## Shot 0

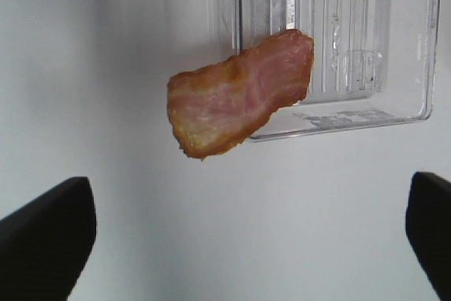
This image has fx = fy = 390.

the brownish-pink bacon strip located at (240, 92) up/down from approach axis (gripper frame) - 7 mm up
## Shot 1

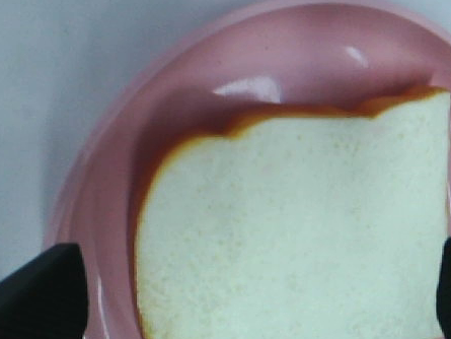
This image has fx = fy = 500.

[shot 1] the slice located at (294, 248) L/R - Right
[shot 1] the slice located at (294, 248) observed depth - 185 mm
